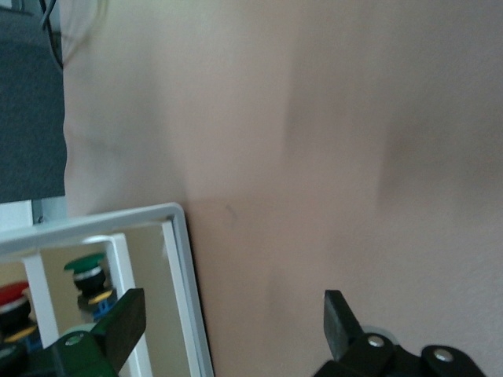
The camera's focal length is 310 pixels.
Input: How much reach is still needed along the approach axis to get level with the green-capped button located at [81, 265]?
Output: The green-capped button located at [81, 265]: 14.1 cm.
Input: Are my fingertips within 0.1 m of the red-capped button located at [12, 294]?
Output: No.
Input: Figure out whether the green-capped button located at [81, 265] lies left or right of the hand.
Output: Going by the photo, left.
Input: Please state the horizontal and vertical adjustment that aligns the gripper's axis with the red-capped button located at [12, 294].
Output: In the gripper's frame, pointing the fingers straight at the red-capped button located at [12, 294] calls for a shift of 20.9 cm left and 4.1 cm down.
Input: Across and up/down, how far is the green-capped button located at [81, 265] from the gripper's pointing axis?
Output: Move the gripper 16.5 cm left and 2.5 cm down.
